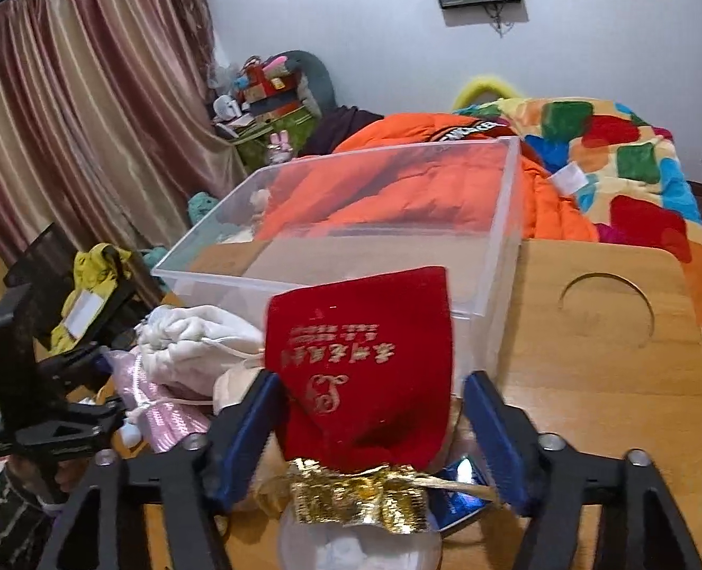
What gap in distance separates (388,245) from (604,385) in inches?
7.80

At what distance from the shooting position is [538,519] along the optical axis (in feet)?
0.146

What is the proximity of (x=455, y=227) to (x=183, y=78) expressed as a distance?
2.123m

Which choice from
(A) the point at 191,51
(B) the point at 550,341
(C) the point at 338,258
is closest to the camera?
(B) the point at 550,341

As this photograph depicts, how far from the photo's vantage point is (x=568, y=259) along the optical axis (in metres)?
0.200

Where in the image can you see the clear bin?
[487, 282]

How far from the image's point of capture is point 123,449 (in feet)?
0.682

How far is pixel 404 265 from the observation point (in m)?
0.249

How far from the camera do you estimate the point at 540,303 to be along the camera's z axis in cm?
18.5

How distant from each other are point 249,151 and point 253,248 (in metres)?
1.716

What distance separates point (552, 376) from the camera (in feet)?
0.487

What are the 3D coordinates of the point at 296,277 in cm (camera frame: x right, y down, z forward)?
(-4.7, -0.6, 27.9)

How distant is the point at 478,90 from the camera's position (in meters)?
1.382

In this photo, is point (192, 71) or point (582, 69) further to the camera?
point (192, 71)

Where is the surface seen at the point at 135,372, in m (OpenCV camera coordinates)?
(-0.118, 0.046, 0.146)

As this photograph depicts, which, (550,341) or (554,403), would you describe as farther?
(550,341)

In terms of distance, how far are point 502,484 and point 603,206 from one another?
0.568m

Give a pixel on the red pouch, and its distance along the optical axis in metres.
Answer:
(366, 361), 0.101 metres

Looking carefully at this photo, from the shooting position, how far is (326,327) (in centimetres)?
10.5
